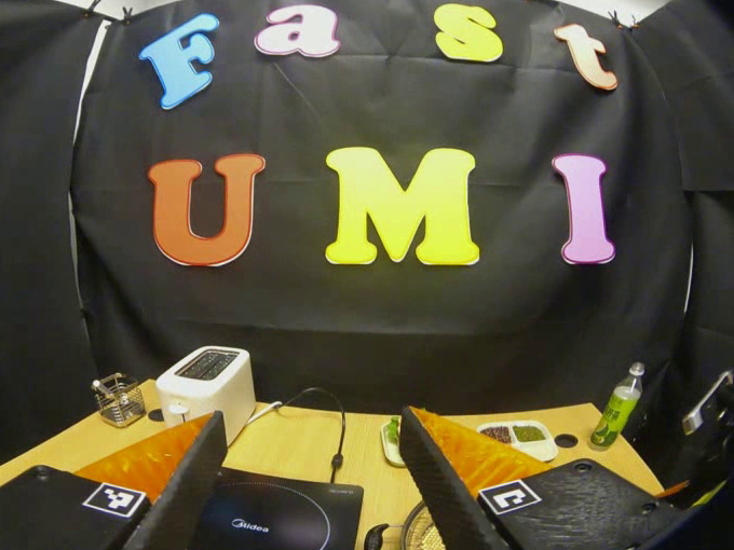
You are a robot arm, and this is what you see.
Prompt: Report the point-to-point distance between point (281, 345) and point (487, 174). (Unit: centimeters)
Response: 62.4 centimetres

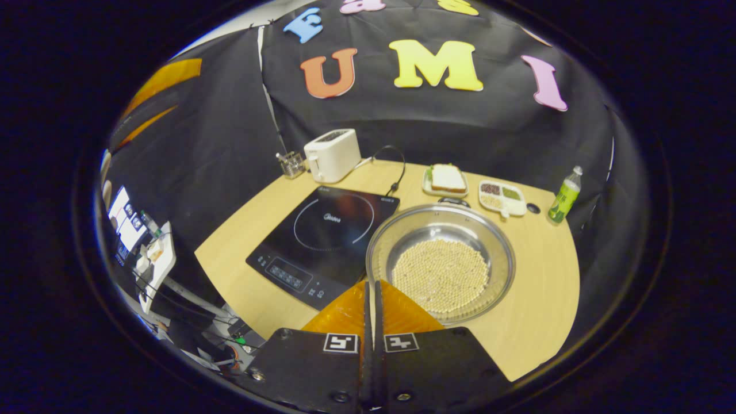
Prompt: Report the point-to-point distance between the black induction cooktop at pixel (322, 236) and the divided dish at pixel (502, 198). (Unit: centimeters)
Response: 52.3 centimetres

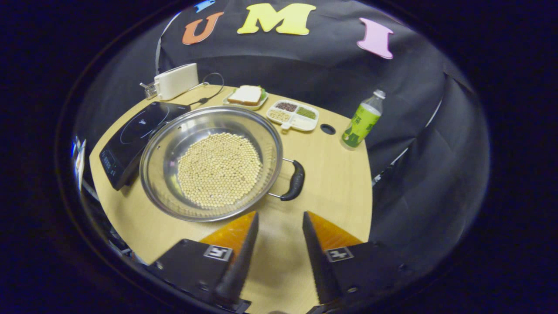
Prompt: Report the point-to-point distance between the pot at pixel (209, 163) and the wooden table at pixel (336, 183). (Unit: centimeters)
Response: 27.9 centimetres

